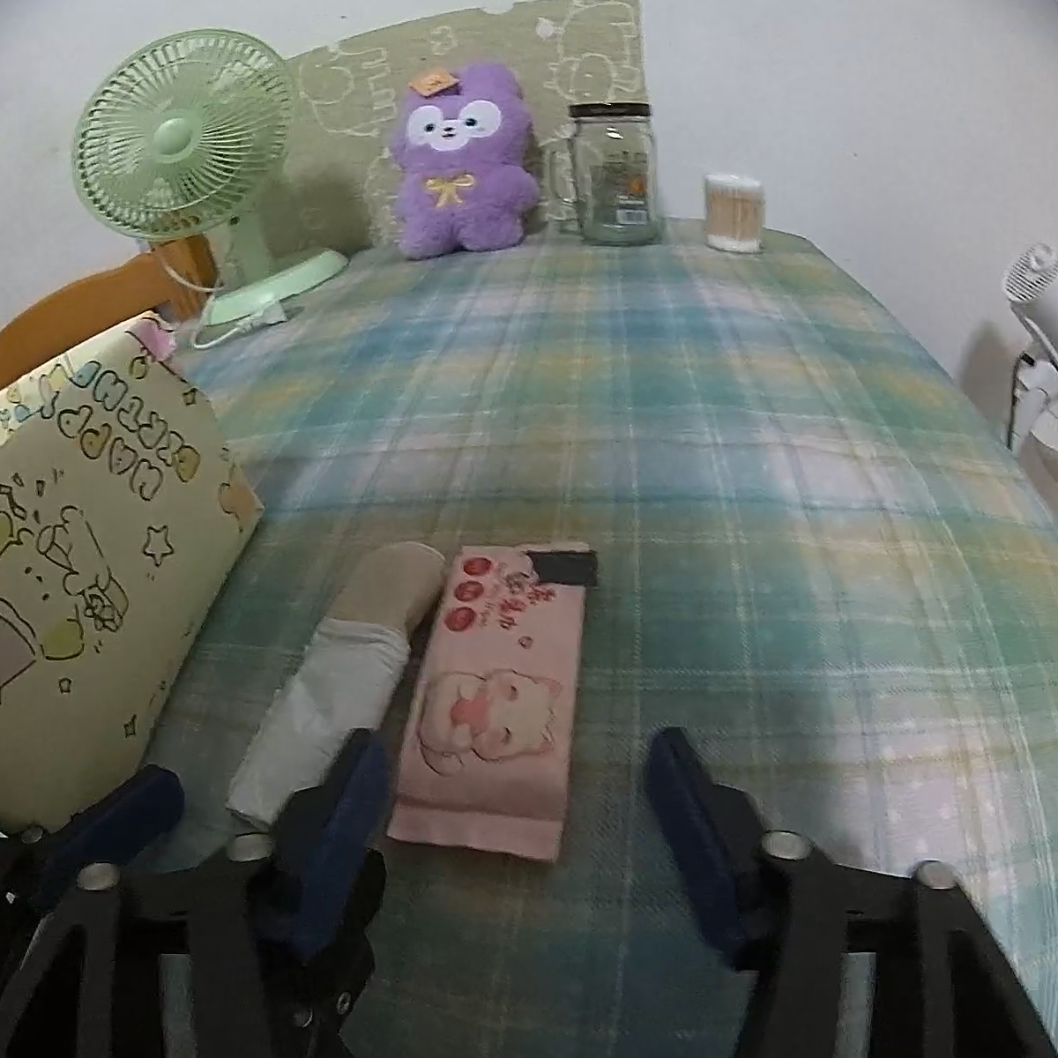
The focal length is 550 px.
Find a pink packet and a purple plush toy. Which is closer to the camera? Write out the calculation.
Pink packet: at (487, 738), depth ≈ 12.2 cm
Purple plush toy: at (467, 193), depth ≈ 38.5 cm
Compare the depths: 12.2 < 38.5
Closer to the camera: pink packet
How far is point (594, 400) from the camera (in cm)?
22.3
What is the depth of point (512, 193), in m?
0.394
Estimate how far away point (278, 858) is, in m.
0.072
